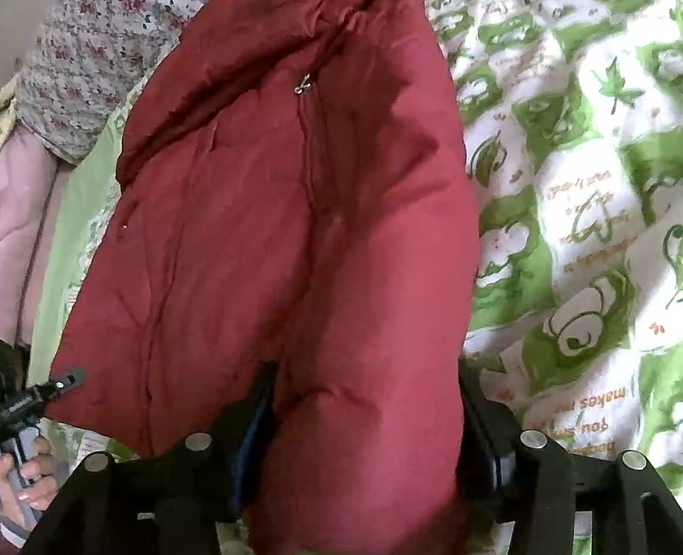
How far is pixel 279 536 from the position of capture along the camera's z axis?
0.069m

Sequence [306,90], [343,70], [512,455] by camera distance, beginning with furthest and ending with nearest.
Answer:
[306,90] > [343,70] > [512,455]

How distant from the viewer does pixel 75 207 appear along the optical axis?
0.768 m

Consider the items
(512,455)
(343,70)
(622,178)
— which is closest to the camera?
(512,455)

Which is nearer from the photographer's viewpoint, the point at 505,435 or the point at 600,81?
the point at 505,435

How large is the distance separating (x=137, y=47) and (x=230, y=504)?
78.4cm

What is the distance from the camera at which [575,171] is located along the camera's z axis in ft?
0.335

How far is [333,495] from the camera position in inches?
2.61

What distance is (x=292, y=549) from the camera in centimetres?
6.8

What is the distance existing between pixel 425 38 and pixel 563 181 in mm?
104

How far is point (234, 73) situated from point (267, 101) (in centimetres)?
8.9

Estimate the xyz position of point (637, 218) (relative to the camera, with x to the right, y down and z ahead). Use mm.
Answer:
(91, -18, 85)

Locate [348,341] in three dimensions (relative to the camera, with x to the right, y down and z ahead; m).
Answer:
(0.001, 0.014, 0.082)

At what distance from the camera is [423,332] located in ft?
0.278

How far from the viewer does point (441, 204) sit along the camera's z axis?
10.0cm

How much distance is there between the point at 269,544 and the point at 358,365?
0.168 ft

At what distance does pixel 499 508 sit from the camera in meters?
0.063

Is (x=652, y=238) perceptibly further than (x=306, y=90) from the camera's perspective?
No

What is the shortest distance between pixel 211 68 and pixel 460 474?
0.362m

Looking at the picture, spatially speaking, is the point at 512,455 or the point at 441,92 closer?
the point at 512,455

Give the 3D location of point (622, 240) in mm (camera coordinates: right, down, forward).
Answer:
(84, -11, 86)

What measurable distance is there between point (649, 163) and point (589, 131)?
2.5 cm

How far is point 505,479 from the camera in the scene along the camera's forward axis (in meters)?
0.064
